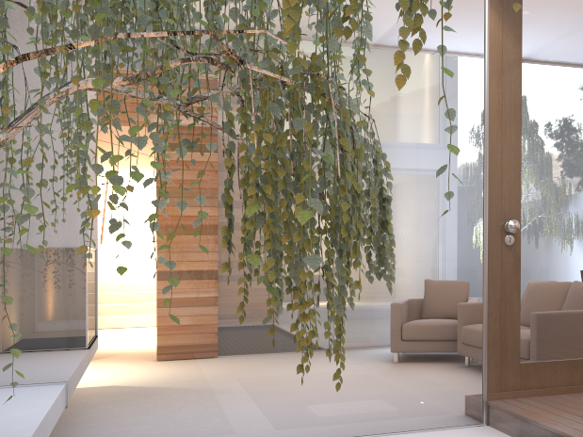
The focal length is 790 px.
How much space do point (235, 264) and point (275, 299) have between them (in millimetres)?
2484

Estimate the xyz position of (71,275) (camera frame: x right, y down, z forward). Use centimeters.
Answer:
(-98, 27, 393)

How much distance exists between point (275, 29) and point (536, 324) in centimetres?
213

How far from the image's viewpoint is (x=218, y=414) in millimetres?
4001

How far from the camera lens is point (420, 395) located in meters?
4.17

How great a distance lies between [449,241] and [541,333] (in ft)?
2.55

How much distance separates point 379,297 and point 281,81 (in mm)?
2583

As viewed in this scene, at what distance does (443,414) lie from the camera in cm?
419

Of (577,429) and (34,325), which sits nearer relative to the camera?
(577,429)

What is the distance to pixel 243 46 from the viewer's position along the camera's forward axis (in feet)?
5.45

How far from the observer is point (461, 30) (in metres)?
4.32

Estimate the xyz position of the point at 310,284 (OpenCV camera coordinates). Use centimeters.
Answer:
(5, 16, 199)

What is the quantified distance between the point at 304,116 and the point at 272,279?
32 cm

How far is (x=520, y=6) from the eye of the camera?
52.6 inches

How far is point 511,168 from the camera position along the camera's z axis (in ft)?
14.2

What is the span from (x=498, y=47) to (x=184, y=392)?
8.00 ft

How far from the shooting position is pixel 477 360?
4239mm

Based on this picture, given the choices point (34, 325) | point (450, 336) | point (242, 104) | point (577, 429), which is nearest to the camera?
point (242, 104)

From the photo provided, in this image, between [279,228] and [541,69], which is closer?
[279,228]

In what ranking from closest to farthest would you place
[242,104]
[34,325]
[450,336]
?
[242,104] < [34,325] < [450,336]

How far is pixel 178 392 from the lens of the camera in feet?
13.0

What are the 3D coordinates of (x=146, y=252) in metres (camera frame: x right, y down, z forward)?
(-0.66, 0.17, 3.99)

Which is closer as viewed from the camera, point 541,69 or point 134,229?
point 134,229
